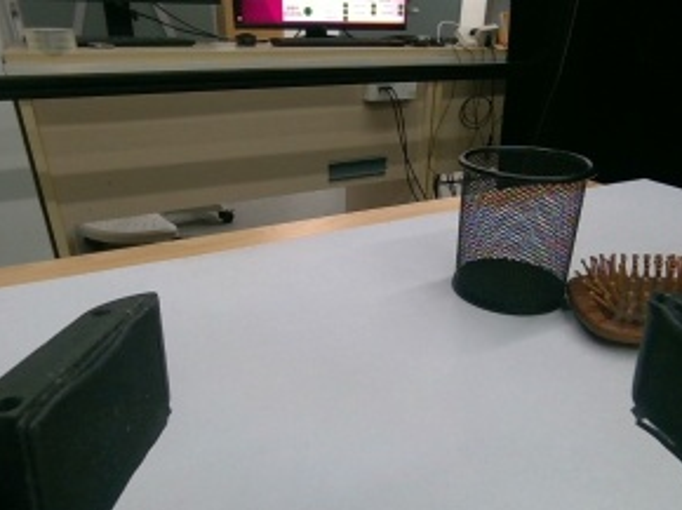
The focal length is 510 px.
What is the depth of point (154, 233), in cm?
190.4
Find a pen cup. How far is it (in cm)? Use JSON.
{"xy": [520, 182], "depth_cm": 31.0}
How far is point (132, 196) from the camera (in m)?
1.395
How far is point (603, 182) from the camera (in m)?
1.600
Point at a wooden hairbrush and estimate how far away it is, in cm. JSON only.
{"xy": [612, 290], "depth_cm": 33.3}
